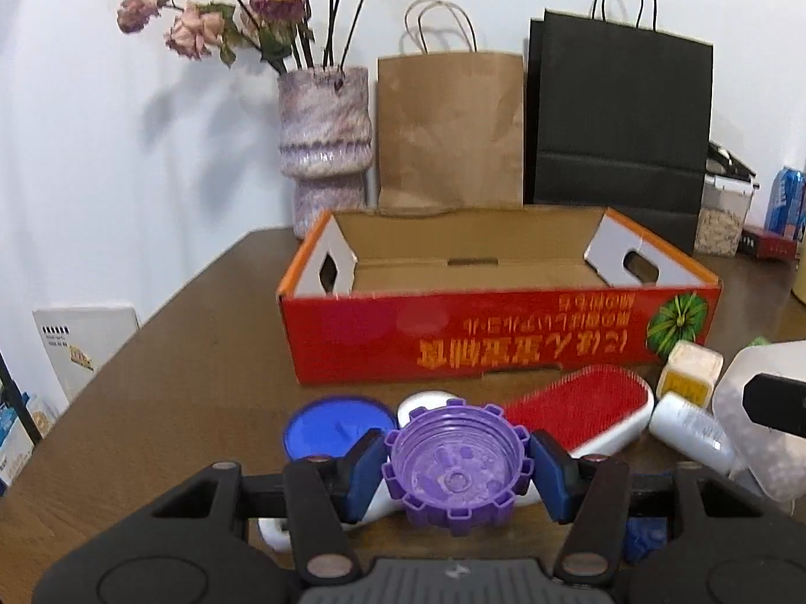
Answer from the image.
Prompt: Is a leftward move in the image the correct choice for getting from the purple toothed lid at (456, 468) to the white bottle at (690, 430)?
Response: no

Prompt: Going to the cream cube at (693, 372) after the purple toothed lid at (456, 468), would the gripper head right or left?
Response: right

